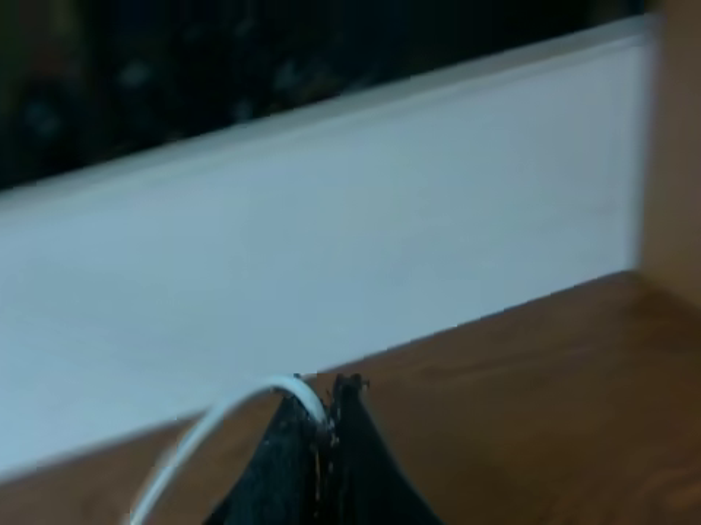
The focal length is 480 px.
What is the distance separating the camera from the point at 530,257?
0.74 meters

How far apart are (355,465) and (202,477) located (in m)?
0.62

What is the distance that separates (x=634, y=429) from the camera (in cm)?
55.9

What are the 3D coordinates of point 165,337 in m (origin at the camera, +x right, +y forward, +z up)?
(-0.251, 0.626, -0.102)

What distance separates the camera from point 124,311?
23.44 inches

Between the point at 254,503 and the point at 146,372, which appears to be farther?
the point at 146,372

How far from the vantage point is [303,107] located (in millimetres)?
591

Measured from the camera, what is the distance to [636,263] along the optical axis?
0.80 metres

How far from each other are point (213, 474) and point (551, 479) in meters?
0.40

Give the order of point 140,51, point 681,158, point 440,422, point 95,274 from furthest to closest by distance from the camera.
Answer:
1. point 681,158
2. point 440,422
3. point 95,274
4. point 140,51

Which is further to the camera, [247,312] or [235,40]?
[247,312]

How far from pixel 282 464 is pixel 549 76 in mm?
677

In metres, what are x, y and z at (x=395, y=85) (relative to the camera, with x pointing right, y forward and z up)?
(0.055, 0.608, 0.226)

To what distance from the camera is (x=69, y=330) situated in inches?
23.00

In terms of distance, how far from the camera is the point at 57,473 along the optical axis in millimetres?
647

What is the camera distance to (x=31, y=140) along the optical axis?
51.9 centimetres

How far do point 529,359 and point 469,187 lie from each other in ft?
0.84

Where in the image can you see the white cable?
(215, 422)
